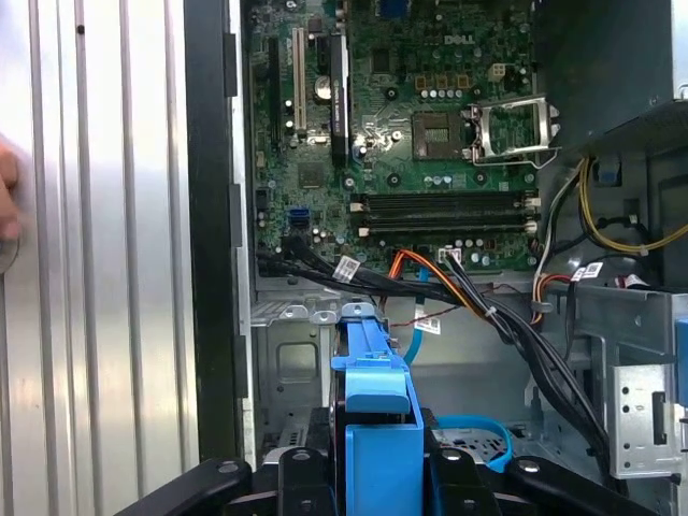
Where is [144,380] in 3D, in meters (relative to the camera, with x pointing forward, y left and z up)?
(0.381, 0.178, -0.104)

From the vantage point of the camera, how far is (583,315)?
0.31 meters

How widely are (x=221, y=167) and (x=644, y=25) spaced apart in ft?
0.85

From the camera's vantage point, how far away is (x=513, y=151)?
35.2 centimetres

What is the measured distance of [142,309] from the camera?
38.1cm

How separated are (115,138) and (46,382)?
0.23 m

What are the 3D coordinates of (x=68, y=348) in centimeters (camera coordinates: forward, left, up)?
(37.8, 24.6, -7.6)

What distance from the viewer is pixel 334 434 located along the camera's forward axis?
122 mm

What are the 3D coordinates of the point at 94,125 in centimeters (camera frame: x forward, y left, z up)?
(38.0, 22.4, 12.5)

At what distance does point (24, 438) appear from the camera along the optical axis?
37.6 cm

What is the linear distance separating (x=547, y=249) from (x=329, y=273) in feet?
0.64

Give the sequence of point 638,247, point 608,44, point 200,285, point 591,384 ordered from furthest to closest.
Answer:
point 591,384
point 638,247
point 608,44
point 200,285

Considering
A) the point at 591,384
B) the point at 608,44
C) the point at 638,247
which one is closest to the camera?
the point at 608,44

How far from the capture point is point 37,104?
37.9 centimetres

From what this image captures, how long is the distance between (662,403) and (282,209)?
0.949 ft

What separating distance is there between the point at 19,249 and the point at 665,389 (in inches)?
19.44

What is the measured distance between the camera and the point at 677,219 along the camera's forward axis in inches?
13.77

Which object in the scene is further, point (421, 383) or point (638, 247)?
point (421, 383)

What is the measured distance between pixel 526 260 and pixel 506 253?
19mm

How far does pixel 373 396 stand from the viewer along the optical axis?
0.11 m

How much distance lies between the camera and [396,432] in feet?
0.37

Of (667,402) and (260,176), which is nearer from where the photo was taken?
(667,402)

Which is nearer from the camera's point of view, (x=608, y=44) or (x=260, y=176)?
(x=608, y=44)
